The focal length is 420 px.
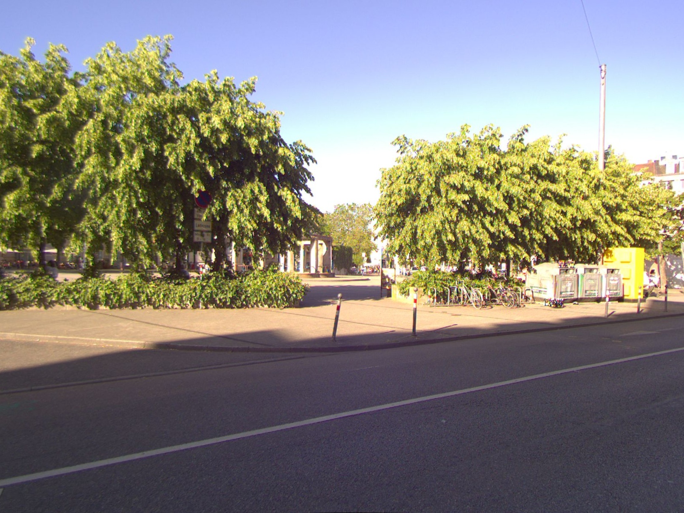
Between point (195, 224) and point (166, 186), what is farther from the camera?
point (195, 224)

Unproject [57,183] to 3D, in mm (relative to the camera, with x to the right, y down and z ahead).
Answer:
(-7807, -1929, 11863)

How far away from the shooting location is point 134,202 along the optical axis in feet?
39.8

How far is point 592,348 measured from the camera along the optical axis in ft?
25.2

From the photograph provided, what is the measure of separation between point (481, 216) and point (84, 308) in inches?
537

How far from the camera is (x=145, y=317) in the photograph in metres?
11.0

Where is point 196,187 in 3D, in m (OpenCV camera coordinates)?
(-4.62, -2.13, 13.64)

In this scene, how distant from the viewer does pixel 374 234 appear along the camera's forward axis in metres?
17.7

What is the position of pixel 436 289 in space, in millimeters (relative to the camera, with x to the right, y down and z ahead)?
(3551, 1192, 15693)

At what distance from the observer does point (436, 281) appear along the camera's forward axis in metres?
15.7

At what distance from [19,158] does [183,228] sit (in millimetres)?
4556

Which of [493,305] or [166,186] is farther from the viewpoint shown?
[493,305]

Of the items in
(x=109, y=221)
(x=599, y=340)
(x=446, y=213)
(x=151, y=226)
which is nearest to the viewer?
(x=599, y=340)

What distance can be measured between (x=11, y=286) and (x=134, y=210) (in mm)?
4166

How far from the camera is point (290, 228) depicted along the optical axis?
50.0 ft

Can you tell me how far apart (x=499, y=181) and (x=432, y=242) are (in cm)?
350

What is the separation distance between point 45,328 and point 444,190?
12.6 m

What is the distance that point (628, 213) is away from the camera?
19.3 m

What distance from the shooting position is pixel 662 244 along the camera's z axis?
30.2 m

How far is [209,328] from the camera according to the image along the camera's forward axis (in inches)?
375

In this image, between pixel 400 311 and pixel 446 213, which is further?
pixel 446 213

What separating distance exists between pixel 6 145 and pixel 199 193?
4.92 m

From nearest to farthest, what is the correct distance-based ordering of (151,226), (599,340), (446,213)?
(599,340)
(151,226)
(446,213)
